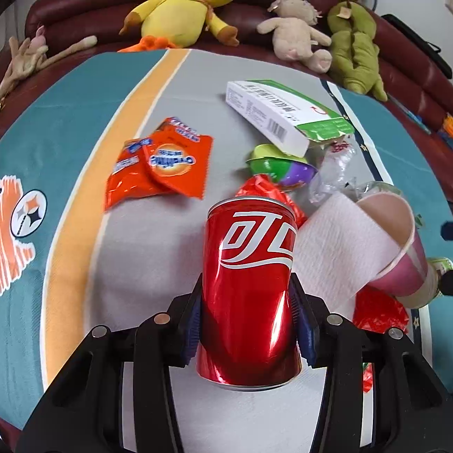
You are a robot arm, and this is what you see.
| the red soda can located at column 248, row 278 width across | 0.041 meters |
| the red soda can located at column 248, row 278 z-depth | 0.093 meters |
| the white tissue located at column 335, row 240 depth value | 0.141 meters |
